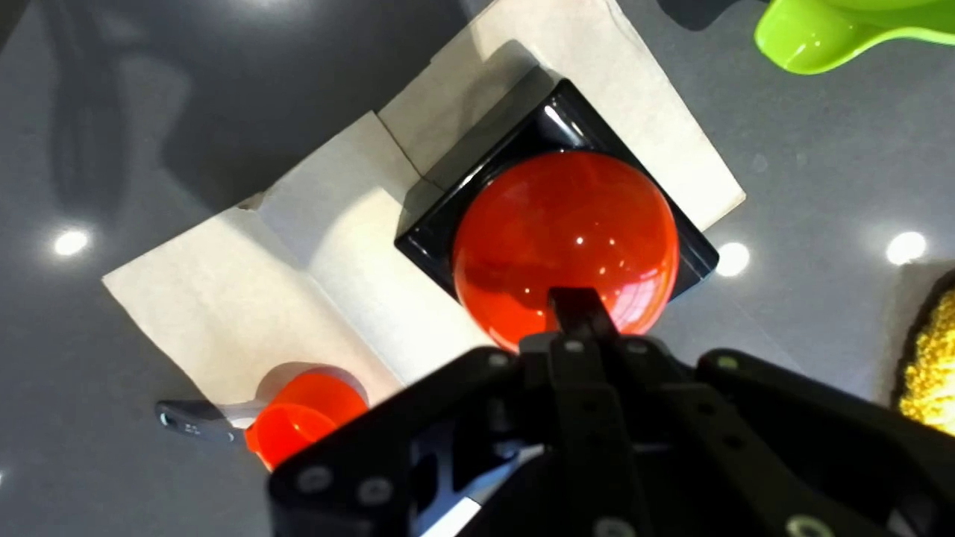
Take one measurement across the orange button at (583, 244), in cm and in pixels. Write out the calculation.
True span ≈ 8.2 cm
Edge pixels: (452, 263), (676, 232)
Apparent span = √((676 − 452)² + (263 − 232)²) = 226 px
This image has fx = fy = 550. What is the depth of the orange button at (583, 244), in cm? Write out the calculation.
Depth = focal length × true span ÷ apparent span = 550 × 8.2 ÷ 226 = 20.0 cm
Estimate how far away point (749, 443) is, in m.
0.09
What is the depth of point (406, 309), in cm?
31.8
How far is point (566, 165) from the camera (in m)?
0.19
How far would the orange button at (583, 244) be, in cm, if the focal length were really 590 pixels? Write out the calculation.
Depth = focal length × true span ÷ apparent span = 590 × 8.2 ÷ 226 = 21.4 cm
